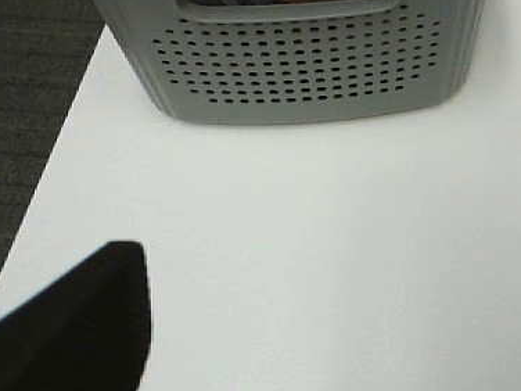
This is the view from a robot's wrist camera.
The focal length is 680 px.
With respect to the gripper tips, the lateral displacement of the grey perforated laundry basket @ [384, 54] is two centimetres to the right.
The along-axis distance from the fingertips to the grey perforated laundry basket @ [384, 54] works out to thirty centimetres.
